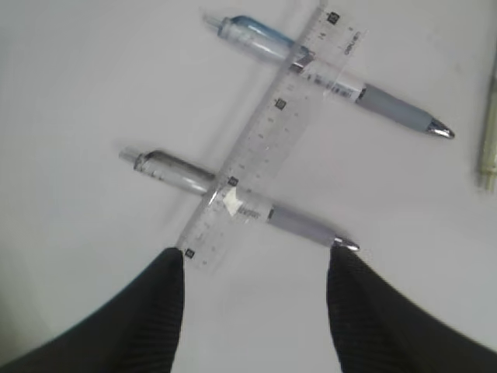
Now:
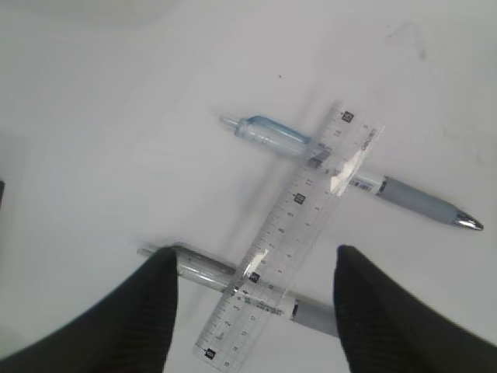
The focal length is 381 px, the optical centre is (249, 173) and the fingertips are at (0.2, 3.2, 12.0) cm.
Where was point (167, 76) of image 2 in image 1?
out of view
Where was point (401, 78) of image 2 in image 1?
out of view
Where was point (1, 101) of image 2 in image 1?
out of view
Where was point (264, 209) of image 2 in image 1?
[245, 114]
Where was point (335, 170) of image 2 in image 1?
[316, 75]
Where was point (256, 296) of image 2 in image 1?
[235, 200]
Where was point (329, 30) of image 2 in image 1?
out of view
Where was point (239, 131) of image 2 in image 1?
[222, 32]
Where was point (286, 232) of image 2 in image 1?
[266, 138]
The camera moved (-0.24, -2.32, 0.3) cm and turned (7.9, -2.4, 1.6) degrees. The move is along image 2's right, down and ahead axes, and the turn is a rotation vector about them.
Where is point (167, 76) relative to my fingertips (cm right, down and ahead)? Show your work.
Match in image 1: out of view, so can't triangulate
Estimated depth ≈ 21.9 cm
Right of the camera = (x - centre x) · depth / focal length = (167 - 249) · 21.9 / 381 = -4.7 cm
Down from the camera = (y - centre y) · depth / focal length = (76 - 173) · 21.9 / 381 = -5.6 cm
From the fingertips = (right, down, depth) - fingertips = (-4.7, -5.6, 21.9) - (0.2, 3.2, 12.0) = (-4.9, -8.8, 9.9) cm
Between the fingers? no
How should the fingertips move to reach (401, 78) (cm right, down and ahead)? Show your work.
Match in image 1: out of view, so can't triangulate
Estimated depth ≈ 20.3 cm
Right of the camera = (x - centre x) · depth / focal length = (401 - 249) · 20.3 / 381 = 8.1 cm
Down from the camera = (y - centre y) · depth / focal length = (78 - 173) · 20.3 / 381 = -5.1 cm
From the fingertips = (right, down, depth) - fingertips = (8.1, -5.1, 20.3) - (0.2, 3.2, 12.0) = (7.9, -8.3, 8.3) cm
Between the fingers? no
